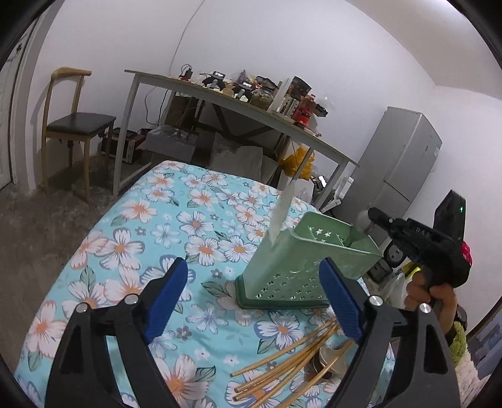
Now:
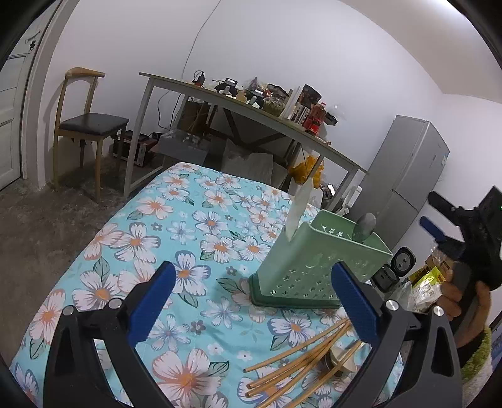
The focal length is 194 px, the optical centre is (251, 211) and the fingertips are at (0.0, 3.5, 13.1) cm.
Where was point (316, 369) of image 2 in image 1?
[304, 371]
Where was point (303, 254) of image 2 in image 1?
[287, 260]
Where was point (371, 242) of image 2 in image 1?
[360, 243]
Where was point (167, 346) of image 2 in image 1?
[154, 353]
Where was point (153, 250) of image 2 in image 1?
[138, 256]
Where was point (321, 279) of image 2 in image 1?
[308, 282]
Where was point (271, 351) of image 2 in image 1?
[258, 354]
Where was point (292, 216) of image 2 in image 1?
[275, 221]
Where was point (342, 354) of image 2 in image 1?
[332, 354]
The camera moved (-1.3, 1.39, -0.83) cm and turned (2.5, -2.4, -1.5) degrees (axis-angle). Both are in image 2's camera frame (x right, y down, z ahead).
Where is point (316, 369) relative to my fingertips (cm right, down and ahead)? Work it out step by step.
Same point in image 1: (304, 371)
Lens distortion: too large to triangulate
Depth ≈ 18.0 cm
Right of the camera ≈ 8.6 cm
Down from the camera ≈ 20.7 cm
Offset = (right, down, depth) − fingertips = (8.6, 20.7, 18.0) − (0.0, 3.5, 13.1) = (8.6, 17.2, 4.9) cm
If I closed now, would that point be between the fingertips? no
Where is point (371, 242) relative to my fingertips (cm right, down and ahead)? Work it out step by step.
Same point in image 1: (360, 243)
Lens distortion: too large to triangulate
Depth ≈ 28.2 cm
Right of the camera ≈ 20.6 cm
Down from the camera ≈ 5.2 cm
Offset = (right, down, depth) − fingertips = (20.6, 5.2, 28.2) − (0.0, 3.5, 13.1) = (20.6, 1.7, 15.1) cm
If I closed now, would that point be between the fingertips? no
